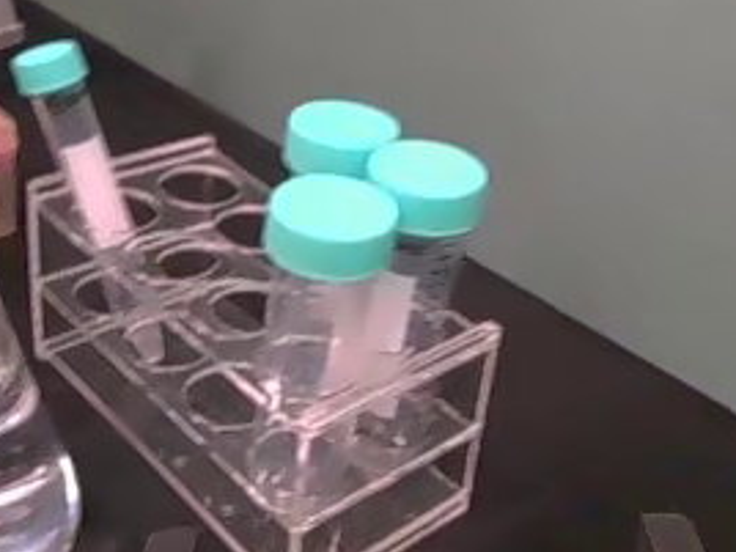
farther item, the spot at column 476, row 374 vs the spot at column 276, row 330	The spot at column 476, row 374.
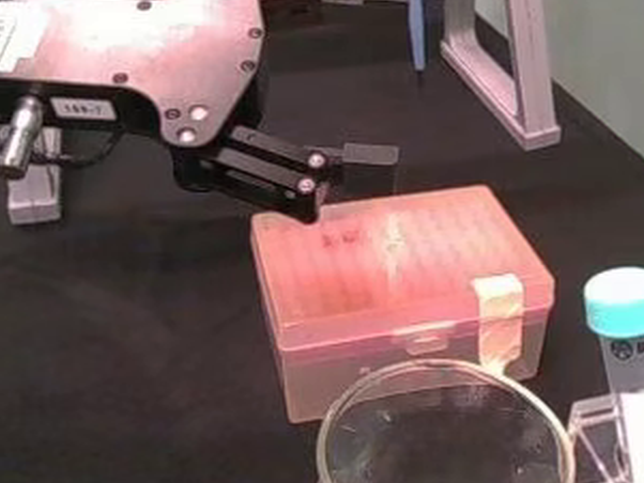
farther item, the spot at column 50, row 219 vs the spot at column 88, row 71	The spot at column 50, row 219.
